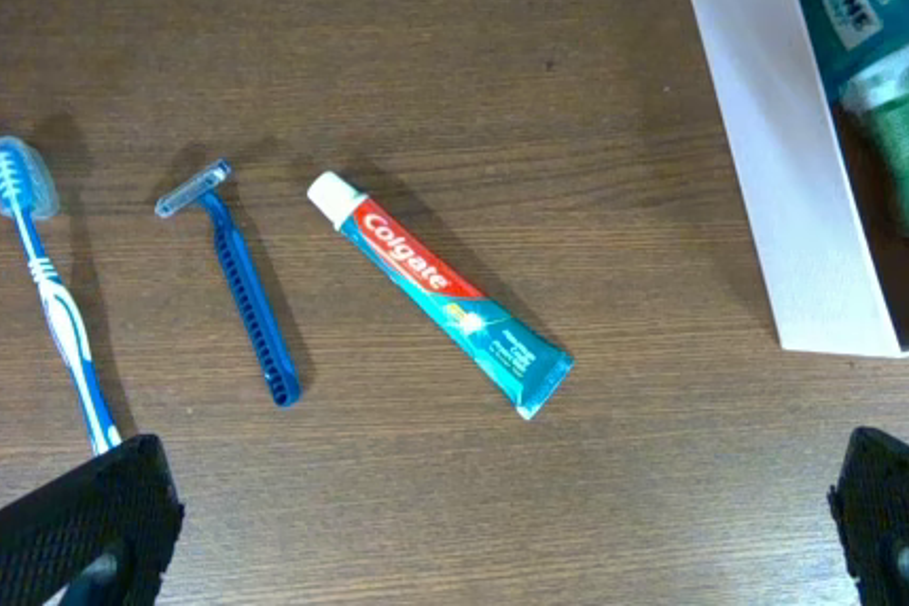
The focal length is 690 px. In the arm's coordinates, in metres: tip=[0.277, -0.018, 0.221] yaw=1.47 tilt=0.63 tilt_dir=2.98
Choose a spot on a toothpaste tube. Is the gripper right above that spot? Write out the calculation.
Toothpaste tube: at (526, 365)
Going straight down, the gripper lands at: (489, 382)
Gap right in the image ≈ 0.016 m
Gap up in the image ≈ 0.008 m
Image right, in the arm's axes = (cos(yaw), sin(yaw)) = (cos(1.47), sin(1.47)) = (0.101, 0.995)
Image up, in the arm's axes = (-sin(yaw), cos(yaw)) = (-0.995, 0.101)
Move = gap right × image right + gap up × image up = 0.016 × (0.101, 0.995) + 0.008 × (-0.995, 0.101) = (-0.006, 0.017) m
Target = tip + move = (0.277, -0.018) + (-0.006, 0.017) = (0.271, -0.001) m
Length of the move = √((-0.006)² + 0.017²) = 0.018 m
Lined up (within 0.02 m)? 0.018 < 0.02, so yes
